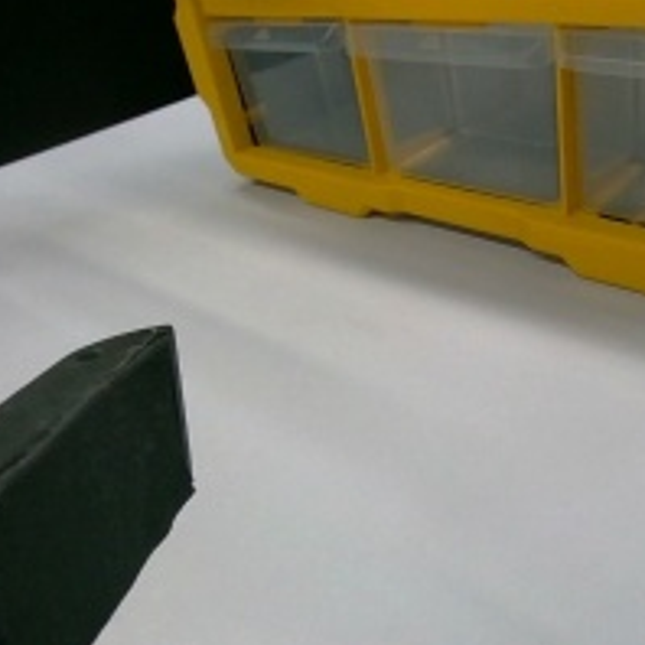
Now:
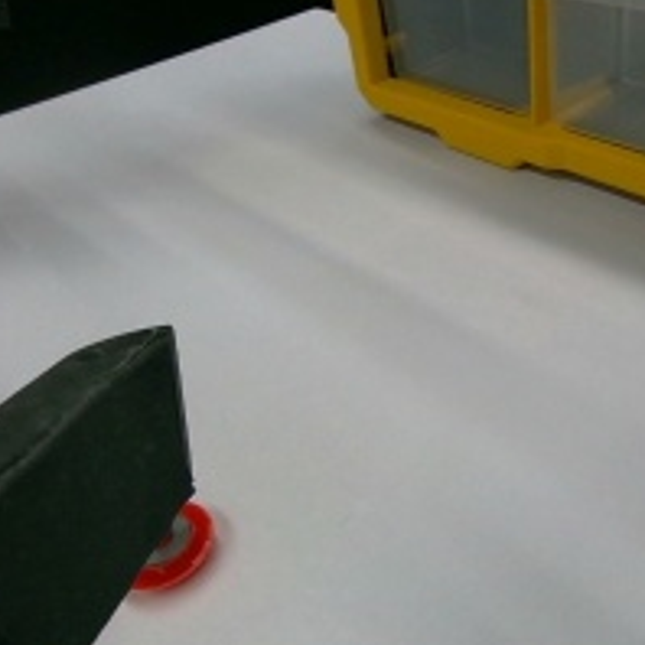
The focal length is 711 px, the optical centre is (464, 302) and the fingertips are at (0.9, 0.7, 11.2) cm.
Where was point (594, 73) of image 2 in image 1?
[430, 126]
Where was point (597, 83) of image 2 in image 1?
[434, 135]
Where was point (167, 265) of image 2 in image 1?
[35, 331]
